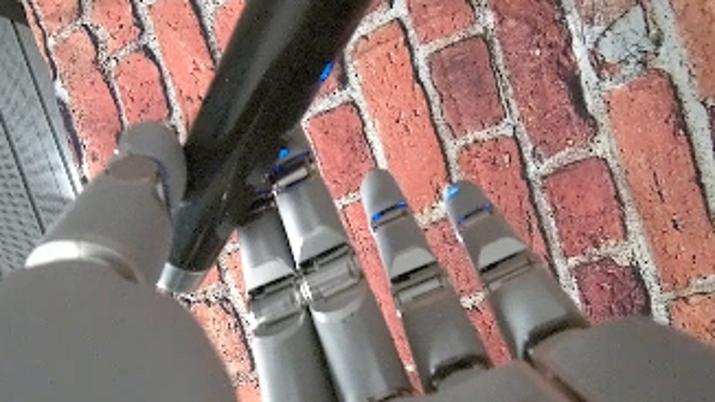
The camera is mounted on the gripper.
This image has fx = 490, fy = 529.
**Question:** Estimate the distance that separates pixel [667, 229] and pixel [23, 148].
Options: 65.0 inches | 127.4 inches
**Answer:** 65.0 inches

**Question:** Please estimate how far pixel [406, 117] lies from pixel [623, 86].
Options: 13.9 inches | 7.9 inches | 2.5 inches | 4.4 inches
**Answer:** 7.9 inches

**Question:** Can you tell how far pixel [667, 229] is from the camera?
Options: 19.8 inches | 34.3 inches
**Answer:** 19.8 inches

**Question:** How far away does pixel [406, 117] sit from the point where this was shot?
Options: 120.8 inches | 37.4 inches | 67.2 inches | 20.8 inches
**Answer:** 20.8 inches

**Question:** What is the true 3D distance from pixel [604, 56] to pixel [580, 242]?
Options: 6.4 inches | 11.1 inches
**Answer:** 6.4 inches

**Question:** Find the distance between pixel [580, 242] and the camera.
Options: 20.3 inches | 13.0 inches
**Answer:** 20.3 inches

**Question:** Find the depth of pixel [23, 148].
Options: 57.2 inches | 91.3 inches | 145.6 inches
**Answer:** 57.2 inches

